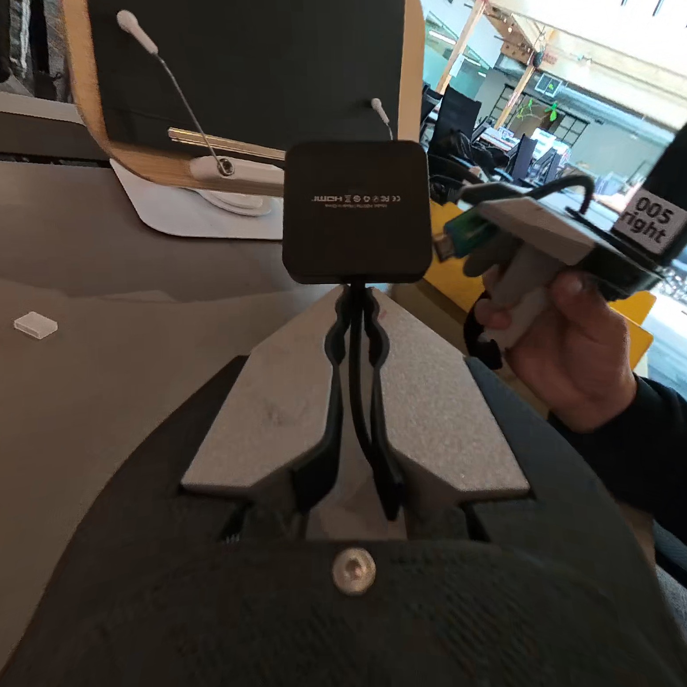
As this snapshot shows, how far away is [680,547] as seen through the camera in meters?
0.36

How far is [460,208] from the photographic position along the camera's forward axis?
0.41 m

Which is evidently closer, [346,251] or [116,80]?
[346,251]

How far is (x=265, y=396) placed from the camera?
8.5cm

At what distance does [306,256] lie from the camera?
137 mm

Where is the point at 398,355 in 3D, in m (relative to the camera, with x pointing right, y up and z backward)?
(0.015, -0.003, -0.096)

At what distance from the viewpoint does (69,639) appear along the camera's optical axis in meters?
0.05

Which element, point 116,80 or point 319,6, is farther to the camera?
point 319,6

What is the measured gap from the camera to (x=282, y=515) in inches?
2.87

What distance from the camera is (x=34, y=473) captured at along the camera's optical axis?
0.534ft

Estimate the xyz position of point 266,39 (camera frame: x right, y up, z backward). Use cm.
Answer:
(-5.9, 23.4, -26.2)

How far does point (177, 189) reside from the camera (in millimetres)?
386

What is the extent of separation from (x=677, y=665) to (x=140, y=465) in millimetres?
86

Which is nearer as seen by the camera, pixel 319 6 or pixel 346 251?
pixel 346 251

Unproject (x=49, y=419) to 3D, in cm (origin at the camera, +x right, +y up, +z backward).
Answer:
(-14.1, -3.5, -18.0)

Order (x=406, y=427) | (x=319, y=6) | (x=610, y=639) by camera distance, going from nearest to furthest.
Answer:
(x=610, y=639), (x=406, y=427), (x=319, y=6)

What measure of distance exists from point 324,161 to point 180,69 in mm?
166

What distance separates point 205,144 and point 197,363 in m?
0.15

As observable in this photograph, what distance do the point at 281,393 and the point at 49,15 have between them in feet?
10.34

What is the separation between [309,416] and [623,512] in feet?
1.09

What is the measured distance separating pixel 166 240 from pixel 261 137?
124 millimetres

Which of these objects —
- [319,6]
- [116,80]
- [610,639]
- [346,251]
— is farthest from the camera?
[319,6]

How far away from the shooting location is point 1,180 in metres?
0.29
